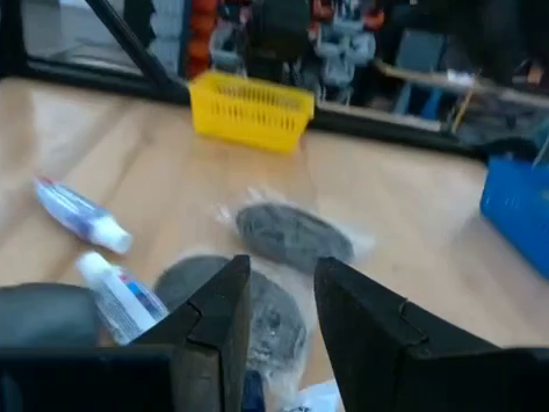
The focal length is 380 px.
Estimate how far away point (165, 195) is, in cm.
33.8
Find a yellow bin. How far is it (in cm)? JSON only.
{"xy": [254, 111], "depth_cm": 44.2}
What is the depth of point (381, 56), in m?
1.852
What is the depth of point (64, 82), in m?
0.539
